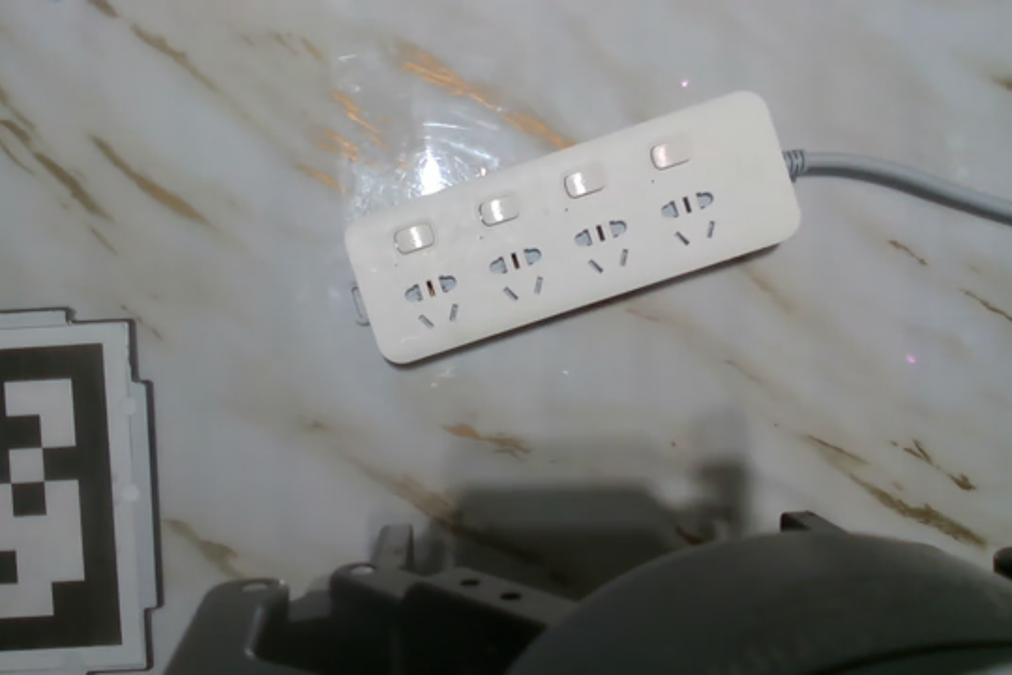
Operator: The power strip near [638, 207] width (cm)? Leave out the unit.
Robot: 7.1
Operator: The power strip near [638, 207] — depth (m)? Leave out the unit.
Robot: 0.397
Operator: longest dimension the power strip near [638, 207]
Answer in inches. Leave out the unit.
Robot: 8.1
